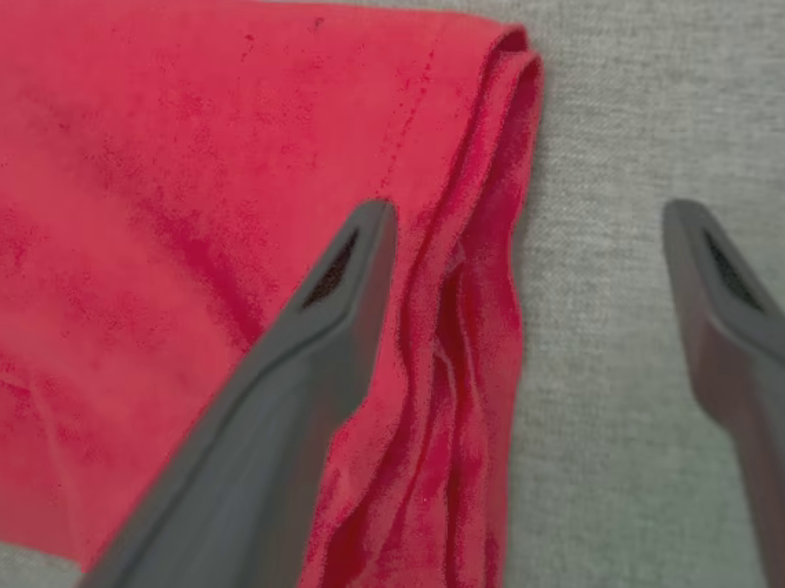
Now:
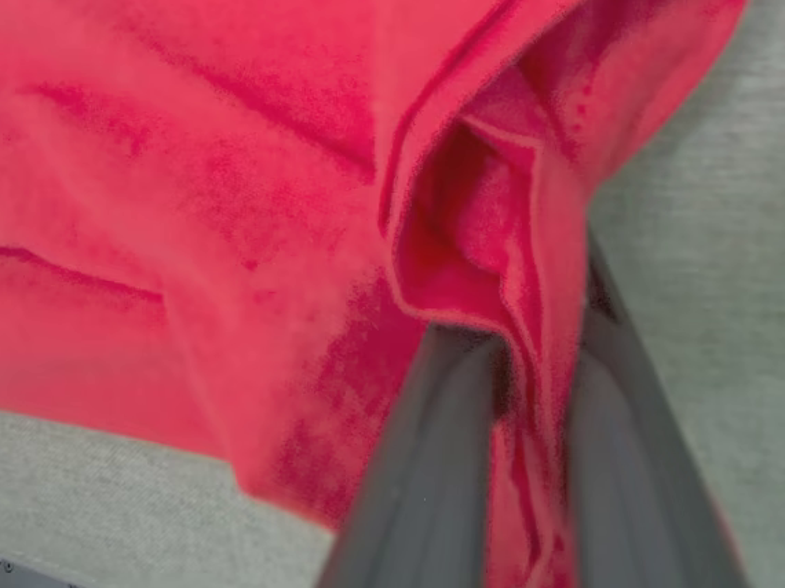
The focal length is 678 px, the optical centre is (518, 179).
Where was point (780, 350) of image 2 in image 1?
[623, 470]
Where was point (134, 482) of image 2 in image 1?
[26, 583]
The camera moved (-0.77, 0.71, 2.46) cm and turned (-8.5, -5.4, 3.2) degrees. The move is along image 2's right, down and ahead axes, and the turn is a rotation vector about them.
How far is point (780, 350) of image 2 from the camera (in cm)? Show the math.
Match in image 1: (623, 470)
Lens distortion: small
With the camera's turn undone = (623, 470) rotated by (8.5, 5.4, -3.2) degrees = (696, 354)
Disparity in x = 696 - 780 = -84 px
Pixels from centre = 696 - 518 = 178 px
Depth = (focal length × move right - pixels from centre × move ahead) / disparity = (678 × (-0.77) - 178 × 2.46) / (-84) = (-522.06 - 437.88) / (-84) = -959.94 / (-84) = 11.4 cm
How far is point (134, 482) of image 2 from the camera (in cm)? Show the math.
Match in image 1: (26, 583)
Lens distortion: too large to triangulate
Depth by eye ≈ 15.5 cm
